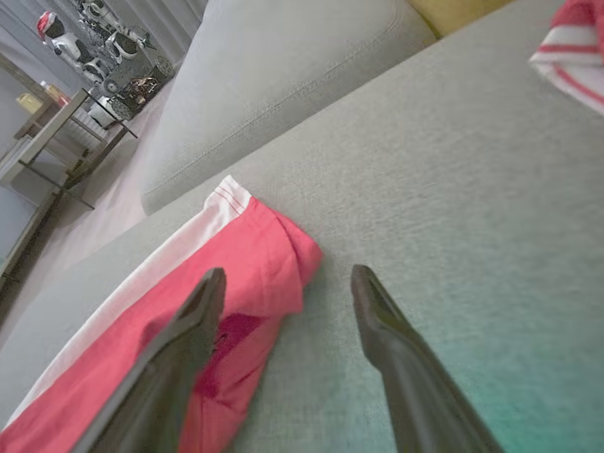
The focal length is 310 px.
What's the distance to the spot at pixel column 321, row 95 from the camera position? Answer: 44.7 cm
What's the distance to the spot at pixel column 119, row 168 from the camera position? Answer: 210.1 cm
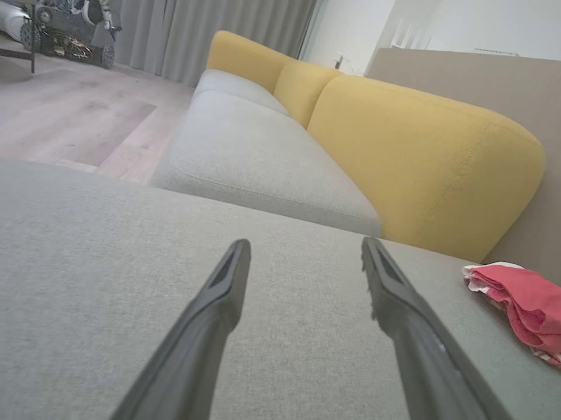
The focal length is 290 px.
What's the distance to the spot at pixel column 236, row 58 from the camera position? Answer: 263.5 cm
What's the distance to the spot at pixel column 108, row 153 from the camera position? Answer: 129.1 cm
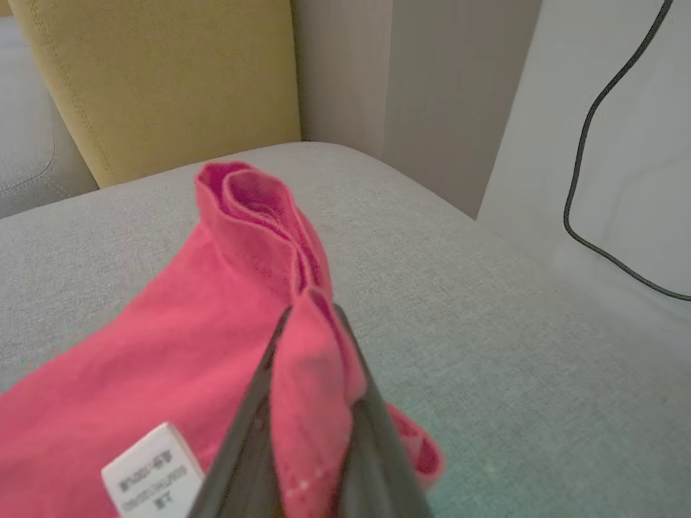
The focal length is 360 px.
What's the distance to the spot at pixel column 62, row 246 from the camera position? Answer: 24.2 cm
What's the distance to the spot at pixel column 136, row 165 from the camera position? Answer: 44.4 cm
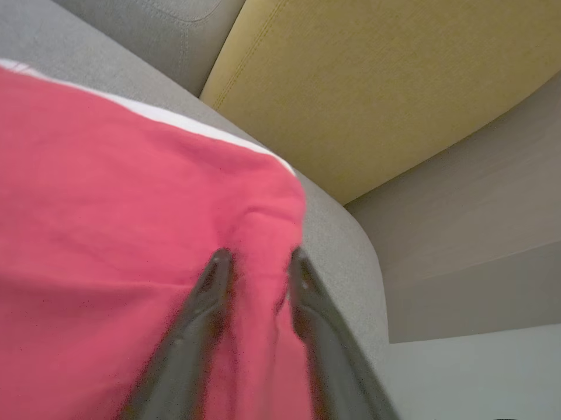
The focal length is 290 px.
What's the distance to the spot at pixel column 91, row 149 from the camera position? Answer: 14.1 cm
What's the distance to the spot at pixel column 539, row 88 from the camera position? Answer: 36.3 cm
